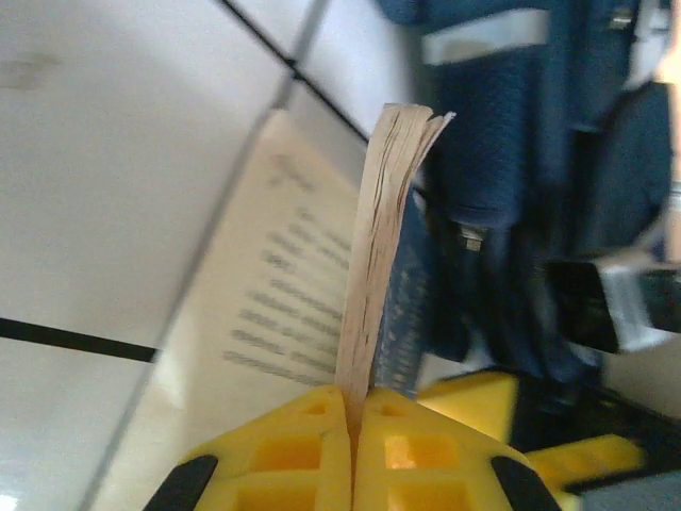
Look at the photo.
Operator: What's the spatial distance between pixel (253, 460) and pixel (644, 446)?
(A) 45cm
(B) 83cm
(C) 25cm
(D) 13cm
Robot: D
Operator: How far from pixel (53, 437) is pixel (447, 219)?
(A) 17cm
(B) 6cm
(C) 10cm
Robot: A
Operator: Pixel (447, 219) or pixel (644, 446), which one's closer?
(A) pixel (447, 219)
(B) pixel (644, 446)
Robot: B
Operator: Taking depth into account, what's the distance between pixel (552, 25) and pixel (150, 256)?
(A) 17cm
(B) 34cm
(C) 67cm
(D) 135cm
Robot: A
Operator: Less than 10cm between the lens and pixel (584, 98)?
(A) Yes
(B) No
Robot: B
